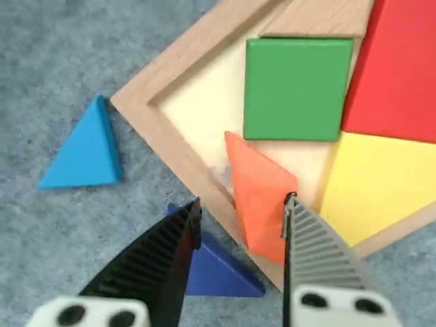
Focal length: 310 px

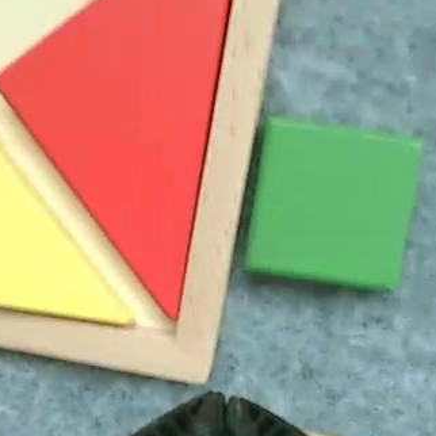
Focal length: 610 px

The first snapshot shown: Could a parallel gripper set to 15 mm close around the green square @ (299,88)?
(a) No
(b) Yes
a
